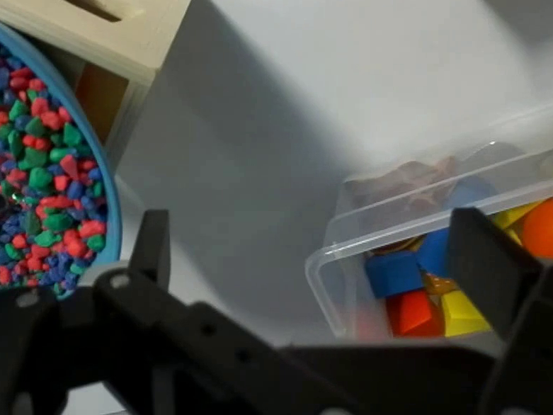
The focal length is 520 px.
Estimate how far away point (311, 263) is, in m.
0.297
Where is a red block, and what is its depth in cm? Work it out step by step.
Location: (414, 314)
Edges: (389, 319), (440, 311)
Apparent span = √((440 - 389)² + (319 - 311)²) = 52 px
Real span ≈ 4.0 cm
Depth = focal length × real span / apparent span = 520 × 4.0 / 52 = 40.0 cm
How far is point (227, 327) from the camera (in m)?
0.092
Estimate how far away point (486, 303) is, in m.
0.138
